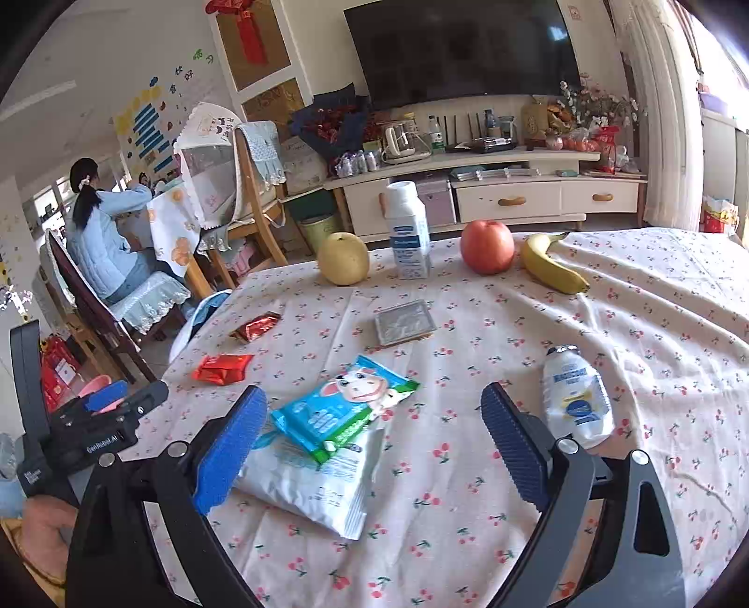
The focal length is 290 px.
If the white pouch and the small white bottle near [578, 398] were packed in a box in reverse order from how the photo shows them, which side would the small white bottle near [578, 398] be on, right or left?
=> left
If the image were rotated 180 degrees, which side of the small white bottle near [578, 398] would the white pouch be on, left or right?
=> right
